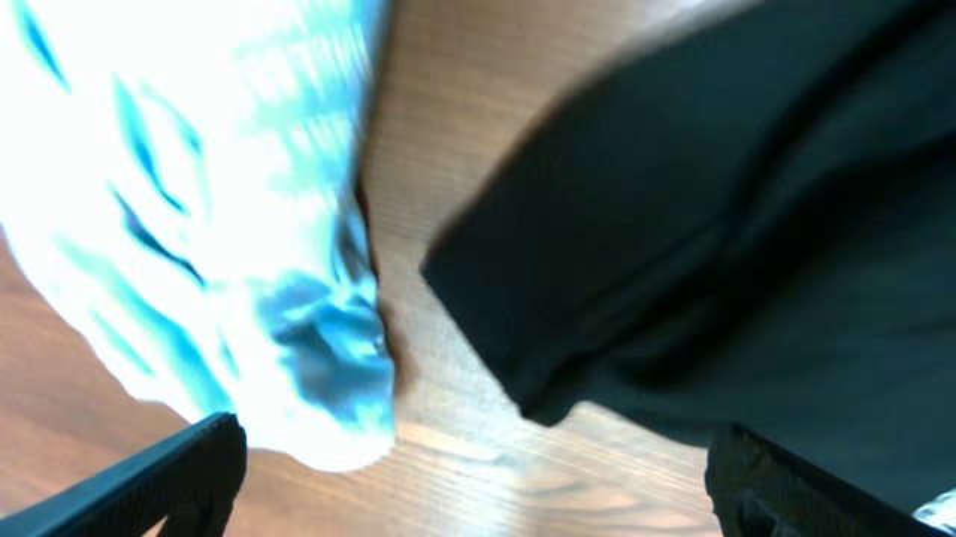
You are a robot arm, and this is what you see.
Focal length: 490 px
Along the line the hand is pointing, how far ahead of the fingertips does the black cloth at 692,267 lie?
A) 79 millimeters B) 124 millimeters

A

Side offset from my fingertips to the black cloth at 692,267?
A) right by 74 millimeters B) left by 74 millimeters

A

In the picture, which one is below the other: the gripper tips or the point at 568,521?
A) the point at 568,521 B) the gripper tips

A

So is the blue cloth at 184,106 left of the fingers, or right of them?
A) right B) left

B

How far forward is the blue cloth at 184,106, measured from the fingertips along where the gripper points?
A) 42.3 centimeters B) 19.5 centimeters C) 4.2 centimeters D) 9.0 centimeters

D

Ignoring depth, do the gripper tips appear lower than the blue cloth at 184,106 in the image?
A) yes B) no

A

